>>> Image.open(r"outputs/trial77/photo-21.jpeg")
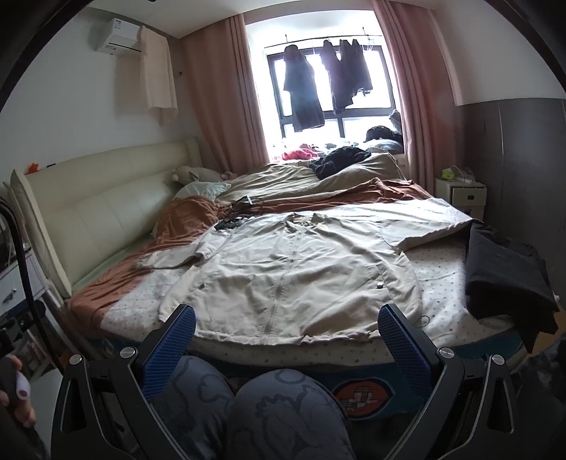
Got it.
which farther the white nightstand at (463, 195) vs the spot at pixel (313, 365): white nightstand at (463, 195)
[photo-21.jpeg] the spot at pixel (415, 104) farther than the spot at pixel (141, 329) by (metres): 0.87
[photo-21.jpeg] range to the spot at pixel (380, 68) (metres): 1.94
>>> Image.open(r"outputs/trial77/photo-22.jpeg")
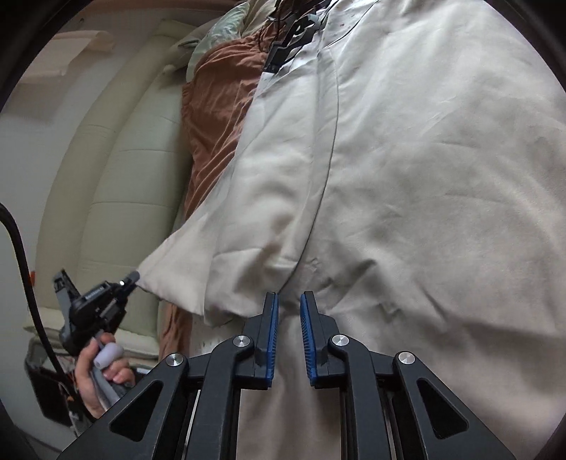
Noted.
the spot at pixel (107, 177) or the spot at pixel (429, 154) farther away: spot at pixel (107, 177)
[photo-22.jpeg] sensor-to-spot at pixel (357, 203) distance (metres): 0.12
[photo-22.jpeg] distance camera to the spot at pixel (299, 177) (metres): 0.15
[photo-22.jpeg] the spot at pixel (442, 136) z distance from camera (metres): 0.07
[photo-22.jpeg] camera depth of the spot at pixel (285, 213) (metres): 0.15
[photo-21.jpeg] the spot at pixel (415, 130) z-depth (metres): 1.40
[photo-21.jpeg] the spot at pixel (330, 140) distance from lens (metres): 2.37
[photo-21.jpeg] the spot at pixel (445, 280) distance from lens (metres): 0.43
